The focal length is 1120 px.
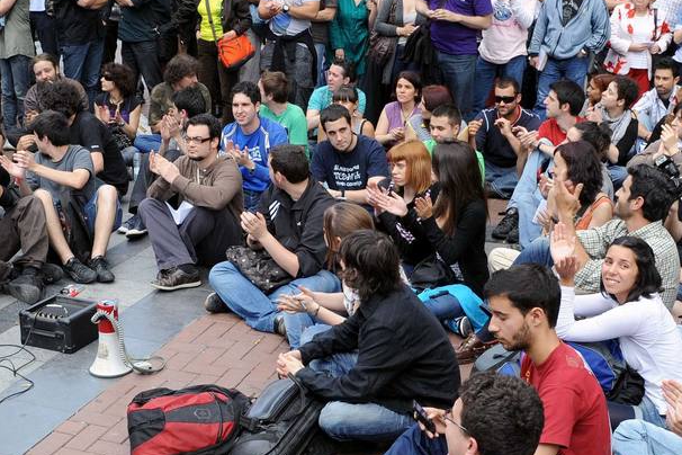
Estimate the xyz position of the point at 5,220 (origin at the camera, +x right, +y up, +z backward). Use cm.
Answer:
(-245, 5, -807)

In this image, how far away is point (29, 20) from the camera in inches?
455

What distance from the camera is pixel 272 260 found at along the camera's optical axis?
759cm

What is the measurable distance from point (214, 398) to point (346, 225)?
1409mm

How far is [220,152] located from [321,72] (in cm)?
334

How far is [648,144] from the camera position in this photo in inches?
356

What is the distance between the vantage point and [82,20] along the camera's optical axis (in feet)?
36.8

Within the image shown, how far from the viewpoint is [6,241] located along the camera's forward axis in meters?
8.06

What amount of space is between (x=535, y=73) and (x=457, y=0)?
125 centimetres

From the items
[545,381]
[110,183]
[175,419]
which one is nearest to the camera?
[545,381]

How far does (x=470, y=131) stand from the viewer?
29.7 ft

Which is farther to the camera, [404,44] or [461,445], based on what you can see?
[404,44]

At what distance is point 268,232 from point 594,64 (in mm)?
4928

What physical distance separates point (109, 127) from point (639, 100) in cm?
446

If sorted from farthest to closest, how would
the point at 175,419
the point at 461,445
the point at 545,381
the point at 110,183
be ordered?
1. the point at 110,183
2. the point at 175,419
3. the point at 545,381
4. the point at 461,445

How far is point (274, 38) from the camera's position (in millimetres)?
11138

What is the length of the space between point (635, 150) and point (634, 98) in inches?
16.3

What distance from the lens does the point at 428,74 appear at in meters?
10.6

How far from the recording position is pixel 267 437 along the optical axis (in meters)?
5.37

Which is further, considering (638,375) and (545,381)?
(638,375)

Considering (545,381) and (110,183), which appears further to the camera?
(110,183)

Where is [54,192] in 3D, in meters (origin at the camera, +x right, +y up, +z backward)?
(-2.15, 0.27, -8.34)

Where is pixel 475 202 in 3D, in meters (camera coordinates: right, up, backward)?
(0.85, 0.16, -7.14)
